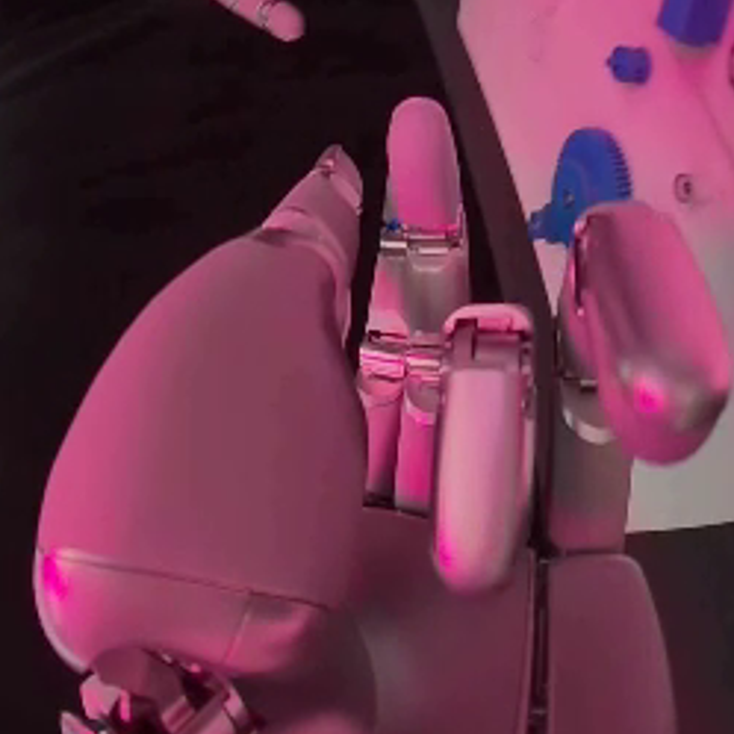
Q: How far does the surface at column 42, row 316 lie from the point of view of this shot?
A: It's roughly 61.5cm from the lens.
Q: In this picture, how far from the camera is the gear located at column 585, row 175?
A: Depth: 18.4cm.
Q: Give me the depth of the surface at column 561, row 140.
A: I'd estimate 22.2cm.
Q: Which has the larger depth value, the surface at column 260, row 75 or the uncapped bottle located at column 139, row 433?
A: No uncapped bottle in view, so I can't say.
